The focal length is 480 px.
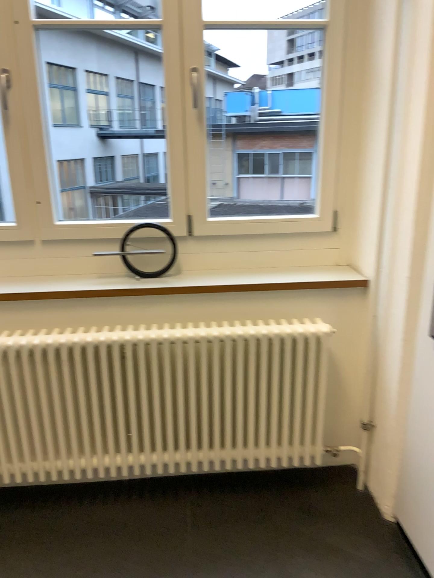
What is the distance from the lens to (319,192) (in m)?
2.06

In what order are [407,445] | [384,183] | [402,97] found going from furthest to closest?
[384,183] → [407,445] → [402,97]

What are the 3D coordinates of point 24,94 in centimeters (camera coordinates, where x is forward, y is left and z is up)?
(178, 71, 70)

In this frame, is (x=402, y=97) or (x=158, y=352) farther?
(x=158, y=352)

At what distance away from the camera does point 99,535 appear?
1803 millimetres

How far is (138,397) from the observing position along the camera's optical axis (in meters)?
1.83

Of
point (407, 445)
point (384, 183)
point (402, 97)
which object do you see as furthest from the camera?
point (384, 183)

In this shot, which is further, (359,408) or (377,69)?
(359,408)

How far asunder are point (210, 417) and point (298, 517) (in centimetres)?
51

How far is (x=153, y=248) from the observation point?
200 cm

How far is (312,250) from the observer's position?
2084 mm

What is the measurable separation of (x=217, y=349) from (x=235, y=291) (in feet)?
0.88

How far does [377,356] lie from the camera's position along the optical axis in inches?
76.3

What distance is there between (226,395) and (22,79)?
4.61ft

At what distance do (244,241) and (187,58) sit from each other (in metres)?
0.75

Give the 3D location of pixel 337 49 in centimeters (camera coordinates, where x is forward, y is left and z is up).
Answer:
(187, -47, 91)

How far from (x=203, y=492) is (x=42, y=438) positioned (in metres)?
0.69

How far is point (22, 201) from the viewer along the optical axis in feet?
6.22

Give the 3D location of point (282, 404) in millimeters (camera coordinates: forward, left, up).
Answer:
(1922, -266, -487)

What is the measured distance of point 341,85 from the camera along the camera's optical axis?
1.89m

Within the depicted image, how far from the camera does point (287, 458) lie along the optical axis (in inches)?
75.7

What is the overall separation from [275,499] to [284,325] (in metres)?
0.72

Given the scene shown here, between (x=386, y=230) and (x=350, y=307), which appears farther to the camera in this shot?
(x=350, y=307)
